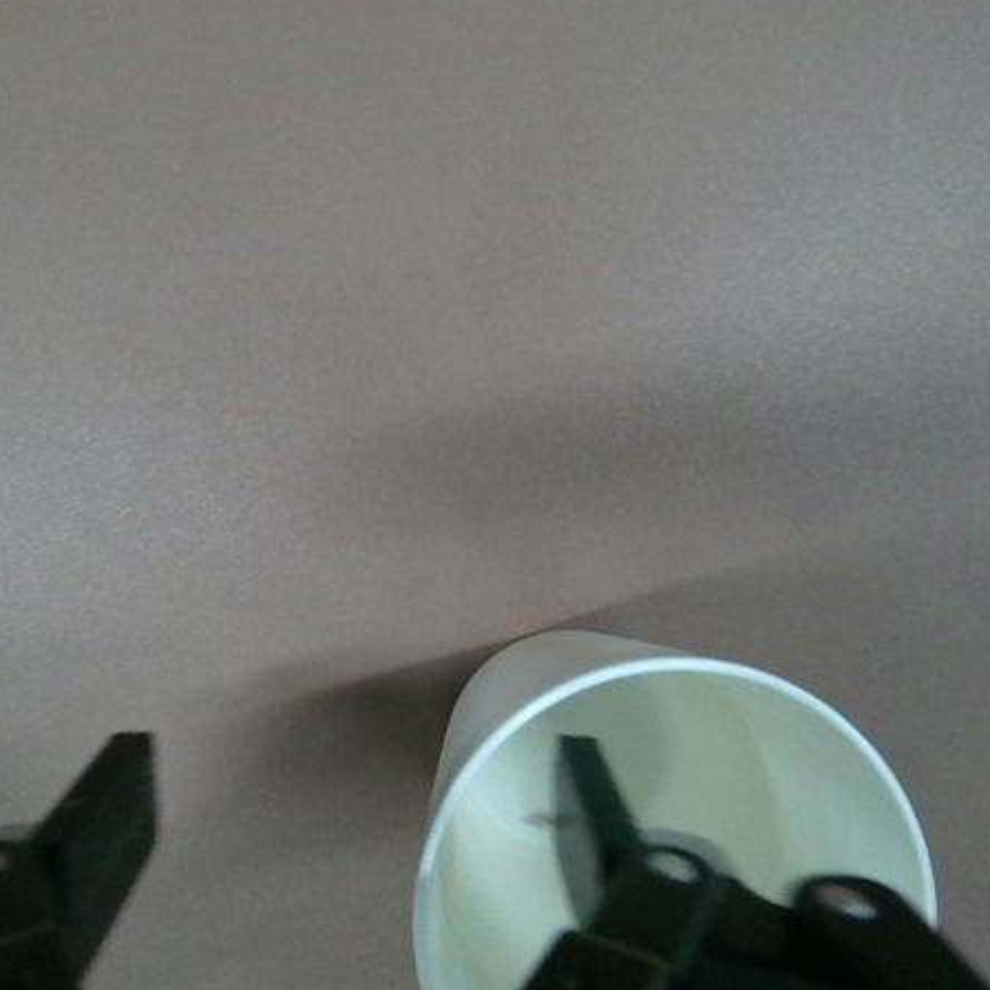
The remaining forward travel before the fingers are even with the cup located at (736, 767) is 2.9 cm.
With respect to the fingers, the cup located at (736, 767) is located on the right.
